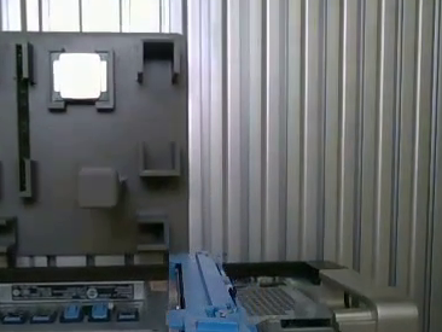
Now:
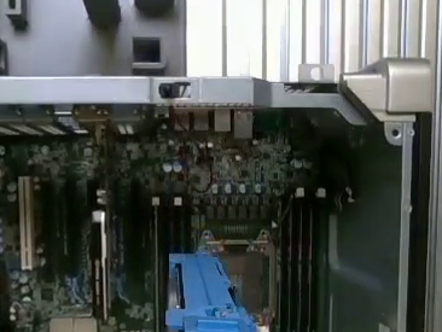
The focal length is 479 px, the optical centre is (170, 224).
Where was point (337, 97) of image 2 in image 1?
[330, 330]
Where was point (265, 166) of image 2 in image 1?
out of view
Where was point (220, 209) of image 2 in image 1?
out of view
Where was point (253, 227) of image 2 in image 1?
out of view
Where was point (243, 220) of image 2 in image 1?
out of view
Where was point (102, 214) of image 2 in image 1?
out of view
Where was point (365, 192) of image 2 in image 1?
out of view
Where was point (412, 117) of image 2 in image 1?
out of view
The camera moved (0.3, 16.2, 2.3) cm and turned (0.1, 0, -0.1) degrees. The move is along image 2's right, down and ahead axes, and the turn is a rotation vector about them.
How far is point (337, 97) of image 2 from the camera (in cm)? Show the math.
Match in image 1: (330, 330)
Lens distortion: small
Corrected for the turn = (330, 330) rotated by (-0.1, 0, 0.1) degrees = (330, 331)
Disparity in y = 331 − 97 = 234 px
Pixels from centre = 331 − 224 = 107 px
Depth = (focal length × move down − pixels from centre × move ahead) ÷ disparity = (479 × 16.2 − 107 × 2.3) ÷ 234 = (7759.8 − 246.1) ÷ 234 = 7513.7 ÷ 234 = 32.1 cm
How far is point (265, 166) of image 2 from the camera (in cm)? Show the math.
Match in image 1: out of view, so can't triangulate
Estimated depth ≈ 45.0 cm
